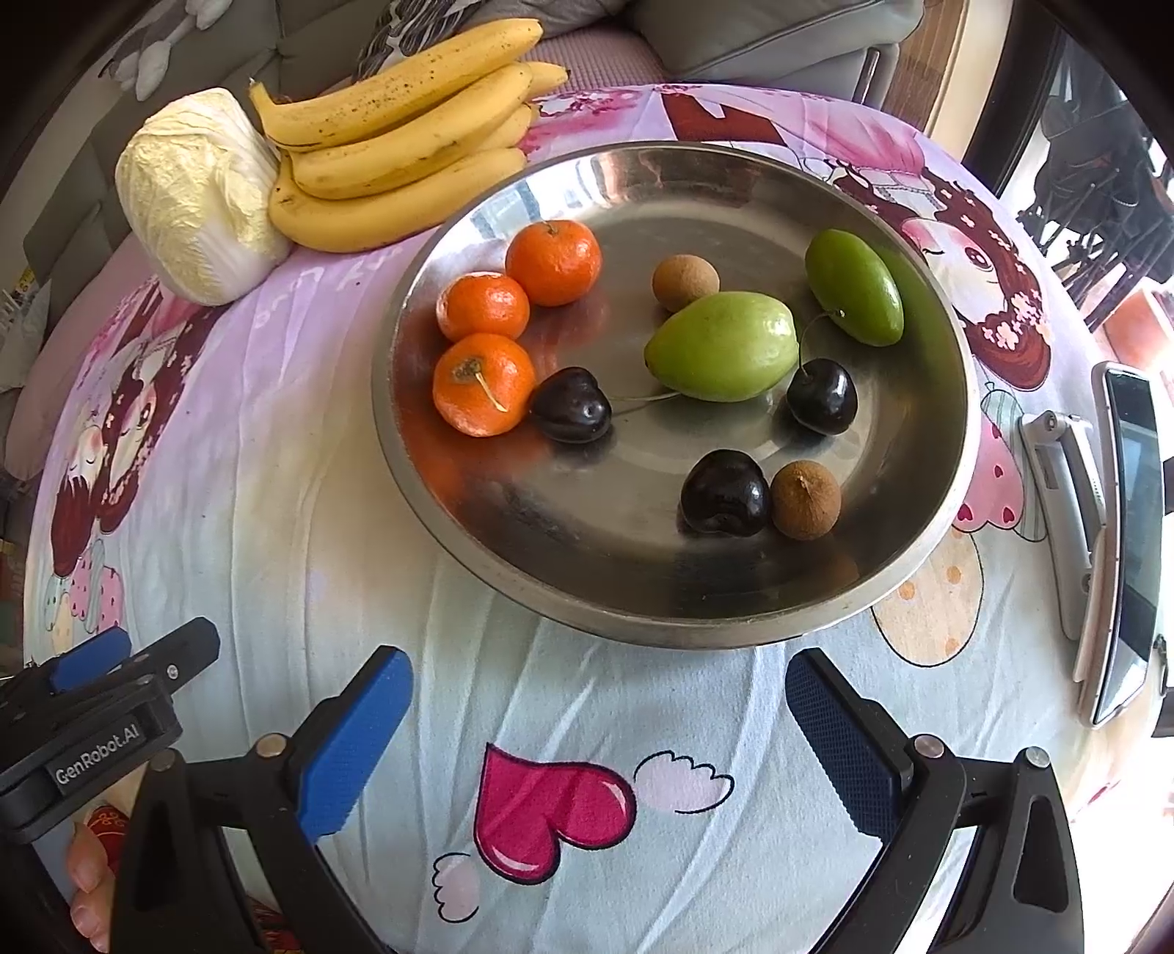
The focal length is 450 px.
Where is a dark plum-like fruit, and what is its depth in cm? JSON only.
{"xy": [727, 492], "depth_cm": 13.9}
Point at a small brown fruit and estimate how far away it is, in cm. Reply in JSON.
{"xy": [805, 492], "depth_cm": 13.4}
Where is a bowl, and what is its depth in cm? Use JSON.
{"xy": [580, 534], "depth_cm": 15.5}
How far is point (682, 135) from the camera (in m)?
0.230
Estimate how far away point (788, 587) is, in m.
0.130
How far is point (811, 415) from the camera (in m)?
0.147
